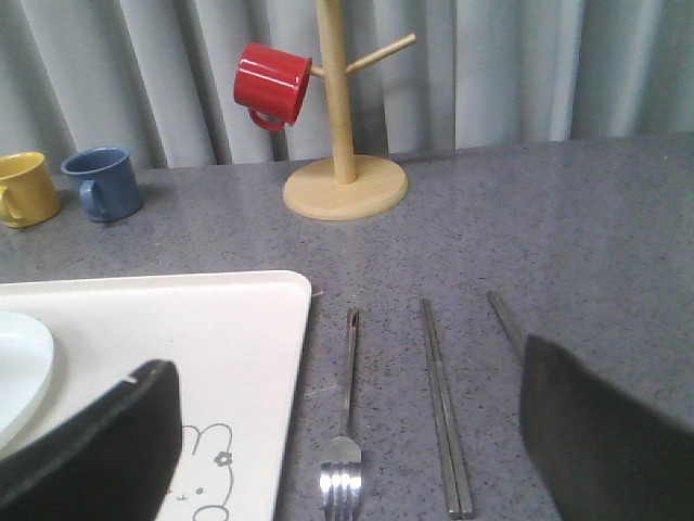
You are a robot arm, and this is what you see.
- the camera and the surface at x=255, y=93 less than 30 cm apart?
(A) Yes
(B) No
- B
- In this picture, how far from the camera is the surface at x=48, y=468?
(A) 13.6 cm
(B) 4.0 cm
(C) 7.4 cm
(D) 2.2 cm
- C
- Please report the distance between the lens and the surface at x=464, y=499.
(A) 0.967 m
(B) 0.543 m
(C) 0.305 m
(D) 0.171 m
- C
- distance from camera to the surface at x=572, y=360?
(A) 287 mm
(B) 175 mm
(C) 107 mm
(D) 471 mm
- C
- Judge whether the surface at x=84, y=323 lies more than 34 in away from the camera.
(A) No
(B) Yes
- A
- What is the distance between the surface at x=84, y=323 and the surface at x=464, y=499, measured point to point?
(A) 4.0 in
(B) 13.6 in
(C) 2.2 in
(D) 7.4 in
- B
